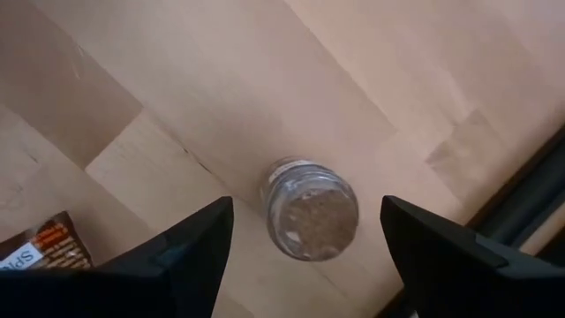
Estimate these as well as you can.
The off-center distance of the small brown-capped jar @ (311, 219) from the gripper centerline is 1 millimeter to the right.
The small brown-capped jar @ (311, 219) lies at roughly 116 millimeters from the camera.
